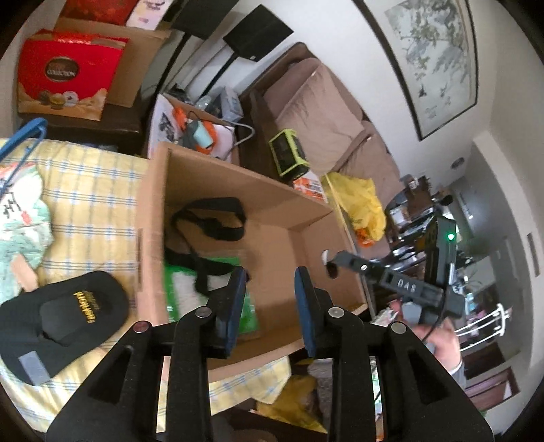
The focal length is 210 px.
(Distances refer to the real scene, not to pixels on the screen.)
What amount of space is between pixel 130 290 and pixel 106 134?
504 millimetres

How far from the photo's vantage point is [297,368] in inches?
32.48

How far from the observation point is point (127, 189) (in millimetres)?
257

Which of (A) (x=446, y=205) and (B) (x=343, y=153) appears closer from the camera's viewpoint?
(B) (x=343, y=153)

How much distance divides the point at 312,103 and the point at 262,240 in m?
0.708

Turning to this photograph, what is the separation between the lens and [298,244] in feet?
1.621

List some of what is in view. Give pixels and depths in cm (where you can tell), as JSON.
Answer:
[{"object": "blue hanger", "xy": [19, 140]}, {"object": "patterned cloth", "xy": [19, 218]}, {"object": "brown sofa", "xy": [323, 116], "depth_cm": 87.6}, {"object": "red gift bag", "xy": [64, 78]}, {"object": "black strap", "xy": [208, 221], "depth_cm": 32.4}, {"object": "green radio", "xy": [289, 155], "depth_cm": 60.0}]

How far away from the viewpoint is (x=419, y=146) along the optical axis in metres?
1.776

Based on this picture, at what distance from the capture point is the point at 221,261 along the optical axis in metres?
0.314

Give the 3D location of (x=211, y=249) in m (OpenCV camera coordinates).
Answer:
(-0.091, 0.047, 0.316)

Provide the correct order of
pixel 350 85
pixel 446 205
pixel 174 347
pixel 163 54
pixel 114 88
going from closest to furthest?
pixel 174 347, pixel 114 88, pixel 163 54, pixel 350 85, pixel 446 205

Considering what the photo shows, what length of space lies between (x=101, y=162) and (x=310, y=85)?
856 mm

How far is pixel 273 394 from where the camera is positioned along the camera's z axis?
11.62 inches

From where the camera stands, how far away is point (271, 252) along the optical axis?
16.36 inches

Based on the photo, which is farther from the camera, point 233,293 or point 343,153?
point 343,153

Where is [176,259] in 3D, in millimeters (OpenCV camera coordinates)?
(-124, 54, 258)

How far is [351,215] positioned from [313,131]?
0.502m

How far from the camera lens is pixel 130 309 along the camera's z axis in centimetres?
19.3
